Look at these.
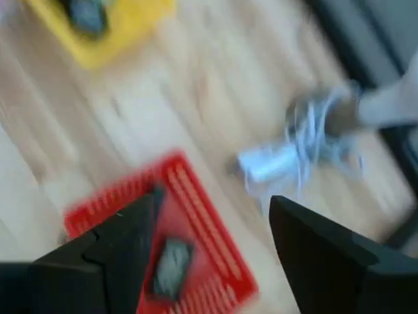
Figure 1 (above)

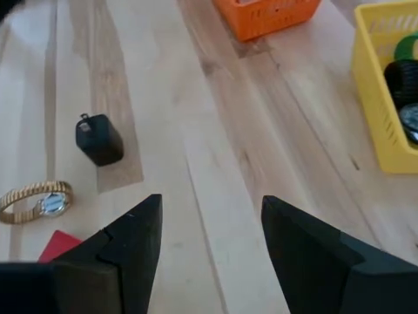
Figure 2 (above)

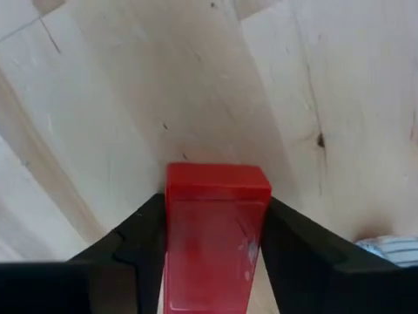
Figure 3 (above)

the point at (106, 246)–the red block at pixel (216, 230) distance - 3.5 cm.
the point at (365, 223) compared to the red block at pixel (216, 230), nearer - The red block at pixel (216, 230).
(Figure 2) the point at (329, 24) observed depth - 33.7 cm.
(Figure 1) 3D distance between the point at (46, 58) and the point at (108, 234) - 27.5 cm.
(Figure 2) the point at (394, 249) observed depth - 21.6 cm.
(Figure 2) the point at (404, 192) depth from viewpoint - 23.5 cm.
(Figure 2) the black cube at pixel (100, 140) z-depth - 24.5 cm.
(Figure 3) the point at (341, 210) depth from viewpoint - 10.7 cm.
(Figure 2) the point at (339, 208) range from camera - 23.4 cm.
